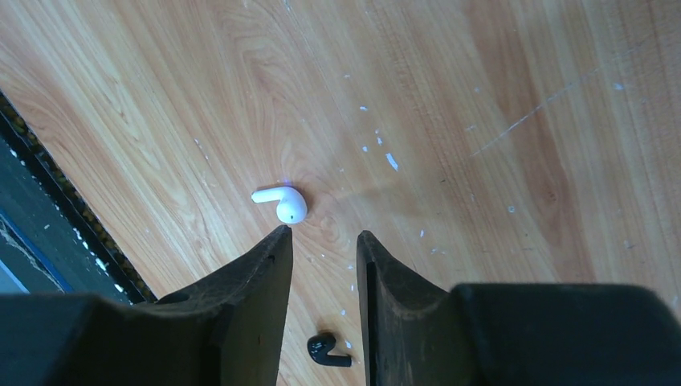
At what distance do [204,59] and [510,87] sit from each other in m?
0.13

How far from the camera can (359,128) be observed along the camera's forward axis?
0.498ft

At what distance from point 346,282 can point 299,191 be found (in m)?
0.06

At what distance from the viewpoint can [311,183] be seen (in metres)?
0.17

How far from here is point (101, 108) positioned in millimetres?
195

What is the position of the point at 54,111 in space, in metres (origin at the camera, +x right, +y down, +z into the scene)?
(-0.173, -0.049, 0.208)

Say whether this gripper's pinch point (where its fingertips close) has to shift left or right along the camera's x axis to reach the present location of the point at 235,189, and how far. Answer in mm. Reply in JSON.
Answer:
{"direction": "left", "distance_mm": 50}

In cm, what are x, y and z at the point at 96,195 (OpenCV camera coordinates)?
(-16.2, 0.3, 23.0)

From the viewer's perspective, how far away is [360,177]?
0.16 metres

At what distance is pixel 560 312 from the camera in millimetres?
32

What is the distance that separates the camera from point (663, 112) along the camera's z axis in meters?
0.12

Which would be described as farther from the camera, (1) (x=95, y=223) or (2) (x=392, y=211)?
(1) (x=95, y=223)

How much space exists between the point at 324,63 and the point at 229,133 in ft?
0.21

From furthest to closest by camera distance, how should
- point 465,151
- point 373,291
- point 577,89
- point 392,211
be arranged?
point 392,211 → point 465,151 → point 577,89 → point 373,291

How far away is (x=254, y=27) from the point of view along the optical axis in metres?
0.15

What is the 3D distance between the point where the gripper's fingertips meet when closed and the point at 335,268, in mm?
49

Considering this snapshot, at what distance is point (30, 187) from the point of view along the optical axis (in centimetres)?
25.0

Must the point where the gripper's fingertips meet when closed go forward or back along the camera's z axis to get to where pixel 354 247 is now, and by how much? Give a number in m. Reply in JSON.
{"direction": "forward", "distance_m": 0.032}

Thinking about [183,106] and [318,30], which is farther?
[183,106]

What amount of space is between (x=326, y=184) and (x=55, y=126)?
7.11 inches

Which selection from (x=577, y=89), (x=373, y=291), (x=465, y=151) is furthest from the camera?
(x=465, y=151)

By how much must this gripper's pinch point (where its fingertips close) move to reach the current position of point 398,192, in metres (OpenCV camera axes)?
(0.034, -0.017, 0.010)

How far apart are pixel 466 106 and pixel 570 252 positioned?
7.7cm

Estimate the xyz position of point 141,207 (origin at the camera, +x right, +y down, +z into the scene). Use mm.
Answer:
(-126, 10, 220)

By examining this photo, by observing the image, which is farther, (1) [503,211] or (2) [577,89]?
(1) [503,211]

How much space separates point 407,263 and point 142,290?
220mm

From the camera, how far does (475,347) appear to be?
0.103ft
